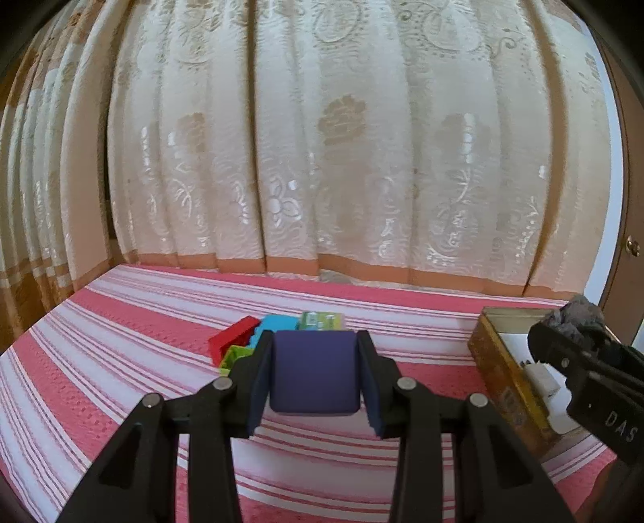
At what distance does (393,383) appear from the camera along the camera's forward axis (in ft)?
0.254

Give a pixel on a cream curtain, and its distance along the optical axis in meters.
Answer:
(322, 161), 0.363 meters

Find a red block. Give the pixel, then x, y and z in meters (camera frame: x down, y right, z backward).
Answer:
[234, 336], at (0.061, -0.080, -0.229)

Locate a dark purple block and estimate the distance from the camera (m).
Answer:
(314, 374), 0.100 m

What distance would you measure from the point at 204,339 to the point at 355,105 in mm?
374

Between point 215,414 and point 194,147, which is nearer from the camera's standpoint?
point 215,414

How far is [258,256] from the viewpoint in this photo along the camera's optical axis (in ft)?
1.351

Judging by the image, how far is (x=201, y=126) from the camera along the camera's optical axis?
33.2 centimetres

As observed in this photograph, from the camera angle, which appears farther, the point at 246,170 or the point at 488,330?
the point at 246,170

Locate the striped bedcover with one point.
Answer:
(121, 342)

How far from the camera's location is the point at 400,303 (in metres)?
0.360

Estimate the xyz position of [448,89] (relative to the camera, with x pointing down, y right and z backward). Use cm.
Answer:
(-27.8, 19.9, -24.8)

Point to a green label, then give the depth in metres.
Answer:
[322, 321], 0.272 metres

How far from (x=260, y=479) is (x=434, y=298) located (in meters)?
0.360

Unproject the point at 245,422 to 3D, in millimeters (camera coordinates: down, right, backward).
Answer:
(45, -21, -63)

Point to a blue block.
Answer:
[278, 324]

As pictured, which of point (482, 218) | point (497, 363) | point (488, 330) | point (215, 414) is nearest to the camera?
point (215, 414)

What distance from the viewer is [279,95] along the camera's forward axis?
0.276m

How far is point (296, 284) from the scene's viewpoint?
1.326 feet

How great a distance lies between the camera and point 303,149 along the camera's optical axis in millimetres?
327

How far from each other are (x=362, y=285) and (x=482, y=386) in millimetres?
255

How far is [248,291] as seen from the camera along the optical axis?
14.89 inches

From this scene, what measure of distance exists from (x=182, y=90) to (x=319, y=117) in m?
0.250
